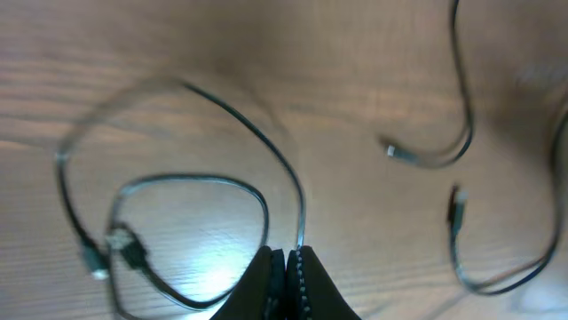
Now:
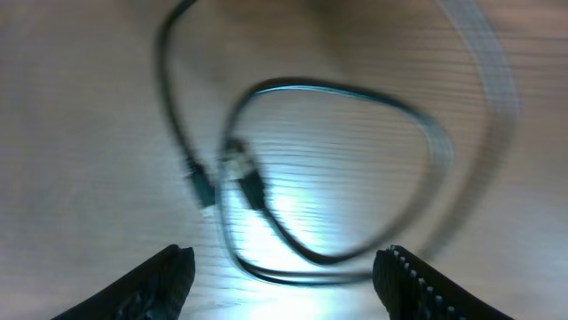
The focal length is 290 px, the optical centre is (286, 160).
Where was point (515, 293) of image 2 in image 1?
[363, 306]
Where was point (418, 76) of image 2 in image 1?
[234, 162]
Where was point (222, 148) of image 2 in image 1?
[109, 227]
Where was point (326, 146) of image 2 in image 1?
[184, 215]
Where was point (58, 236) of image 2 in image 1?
out of view
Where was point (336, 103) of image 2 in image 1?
[185, 185]
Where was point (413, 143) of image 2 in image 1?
[244, 203]
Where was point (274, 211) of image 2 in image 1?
[156, 270]
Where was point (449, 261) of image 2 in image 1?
hidden
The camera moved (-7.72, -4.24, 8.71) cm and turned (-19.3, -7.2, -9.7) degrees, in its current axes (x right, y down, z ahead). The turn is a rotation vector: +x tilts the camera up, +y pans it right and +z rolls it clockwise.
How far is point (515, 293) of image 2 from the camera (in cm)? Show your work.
In image 1: (363, 306)
Lens distortion: small
Corrected for the turn = (363, 306) rotated by (19.3, 7.2, 9.7) degrees = (377, 214)
Disparity in x = 377 - 515 = -138 px
Pixels from centre = 377 - 286 = 91 px
Depth = (focal length * move right - pixels from centre * move ahead) / disparity = (290 * (-7.72) - 91 * 8.71) / (-138) = (-2238.8 - 792.61) / (-138) = -3031.41 / (-138) = 22.0 cm
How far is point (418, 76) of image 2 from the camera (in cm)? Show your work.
In image 1: (234, 162)
Lens distortion: small
Corrected for the turn = (234, 162) rotated by (19.3, 7.2, 9.7) degrees = (278, 55)
Disparity in x = 278 - 418 = -140 px
Pixels from centre = 278 - 286 = -8 px
Depth = (focal length * move right - pixels from centre * move ahead) / disparity = (290 * (-7.72) - (-8) * 8.71) / (-140) = (-2238.8 - (-69.68)) / (-140) = -2169.12 / (-140) = 15.5 cm
